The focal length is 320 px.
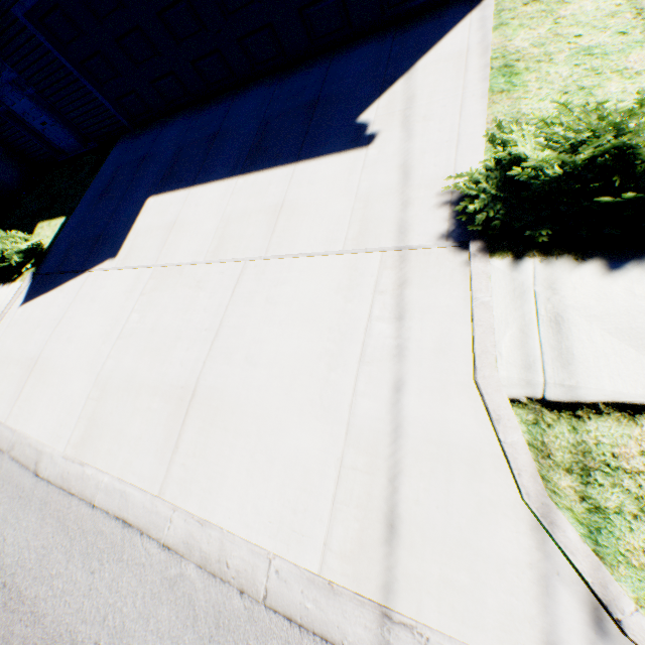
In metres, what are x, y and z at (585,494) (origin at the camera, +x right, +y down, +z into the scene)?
(1.77, 1.16, 2.18)

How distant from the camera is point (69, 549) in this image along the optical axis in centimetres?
393

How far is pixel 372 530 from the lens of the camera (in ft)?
8.70

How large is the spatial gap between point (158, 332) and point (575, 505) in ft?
16.9

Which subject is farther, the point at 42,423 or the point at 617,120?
the point at 42,423

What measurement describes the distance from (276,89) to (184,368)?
6.11 m

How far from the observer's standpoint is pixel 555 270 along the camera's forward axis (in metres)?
2.87

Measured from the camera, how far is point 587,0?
418 cm

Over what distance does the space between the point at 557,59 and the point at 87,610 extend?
27.4ft

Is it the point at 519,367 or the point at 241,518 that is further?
the point at 241,518

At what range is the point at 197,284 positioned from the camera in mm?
5082

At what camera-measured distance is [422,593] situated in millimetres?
2363

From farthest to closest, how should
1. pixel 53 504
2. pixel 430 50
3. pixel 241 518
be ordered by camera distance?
pixel 430 50 → pixel 53 504 → pixel 241 518

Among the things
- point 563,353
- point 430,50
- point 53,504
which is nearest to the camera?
point 563,353

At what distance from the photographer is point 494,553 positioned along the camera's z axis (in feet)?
7.50

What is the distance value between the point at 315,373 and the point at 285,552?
164 cm

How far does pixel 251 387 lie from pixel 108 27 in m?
8.82

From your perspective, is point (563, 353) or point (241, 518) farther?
point (241, 518)

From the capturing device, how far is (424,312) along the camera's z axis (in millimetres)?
3273

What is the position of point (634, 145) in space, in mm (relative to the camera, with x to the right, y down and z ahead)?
(2418, -1371, 2500)

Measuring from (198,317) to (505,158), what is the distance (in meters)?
4.19

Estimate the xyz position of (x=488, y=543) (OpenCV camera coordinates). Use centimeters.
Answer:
(119, 159, 232)

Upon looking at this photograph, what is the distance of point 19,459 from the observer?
5.09 metres
